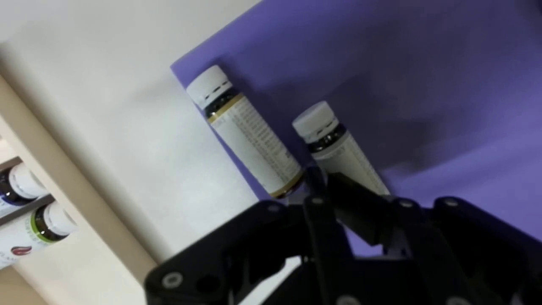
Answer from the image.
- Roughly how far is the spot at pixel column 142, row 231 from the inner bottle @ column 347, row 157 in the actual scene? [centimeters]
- 14.1 cm
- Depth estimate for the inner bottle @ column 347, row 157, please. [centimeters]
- 15.9 cm
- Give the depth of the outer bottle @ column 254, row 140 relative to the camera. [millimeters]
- 164 mm
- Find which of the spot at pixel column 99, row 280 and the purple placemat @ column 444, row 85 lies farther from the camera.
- The spot at pixel column 99, row 280
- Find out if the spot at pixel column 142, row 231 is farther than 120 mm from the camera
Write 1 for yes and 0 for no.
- 1
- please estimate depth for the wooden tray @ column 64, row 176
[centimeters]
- 17.8 cm
